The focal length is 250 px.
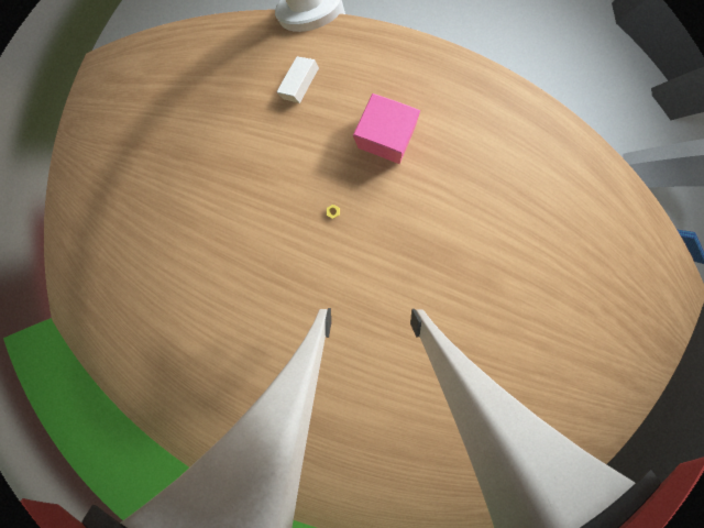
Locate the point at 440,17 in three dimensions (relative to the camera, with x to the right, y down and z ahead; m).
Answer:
(0.502, -1.400, 0.888)

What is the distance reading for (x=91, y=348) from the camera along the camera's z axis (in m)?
0.425

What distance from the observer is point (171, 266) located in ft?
1.029

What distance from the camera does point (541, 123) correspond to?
0.212 metres

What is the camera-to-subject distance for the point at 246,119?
0.260 m

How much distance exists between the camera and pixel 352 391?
0.306m

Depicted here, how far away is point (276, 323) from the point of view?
30.2 centimetres

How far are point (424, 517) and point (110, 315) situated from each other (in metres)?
0.843

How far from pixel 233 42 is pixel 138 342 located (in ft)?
1.827

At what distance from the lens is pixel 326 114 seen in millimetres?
248

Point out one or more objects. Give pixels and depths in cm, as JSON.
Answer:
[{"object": "block", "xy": [298, 79], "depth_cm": 22.4}, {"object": "cube", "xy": [386, 128], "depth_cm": 20.0}, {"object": "nut", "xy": [330, 208], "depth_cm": 26.2}]

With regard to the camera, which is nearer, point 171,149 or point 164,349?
point 171,149

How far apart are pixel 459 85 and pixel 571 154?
16.6cm

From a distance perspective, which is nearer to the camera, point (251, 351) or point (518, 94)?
point (518, 94)

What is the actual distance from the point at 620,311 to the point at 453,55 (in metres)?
0.439

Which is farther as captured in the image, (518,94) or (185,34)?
(185,34)

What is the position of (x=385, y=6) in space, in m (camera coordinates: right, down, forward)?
(0.194, -1.489, 0.914)

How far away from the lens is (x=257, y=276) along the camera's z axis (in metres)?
0.294
